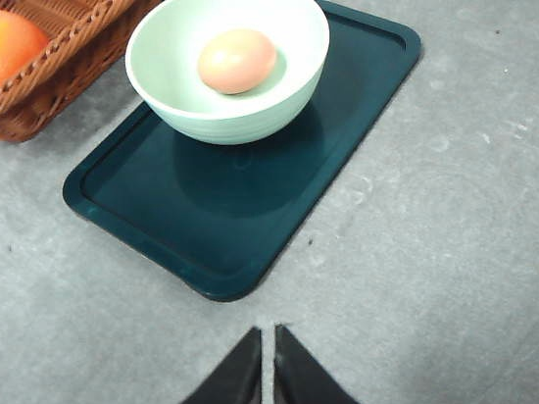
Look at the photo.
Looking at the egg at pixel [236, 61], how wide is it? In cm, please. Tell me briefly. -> A gripper closing on the egg at pixel [236, 61] needs an opening of about 5.7 cm.
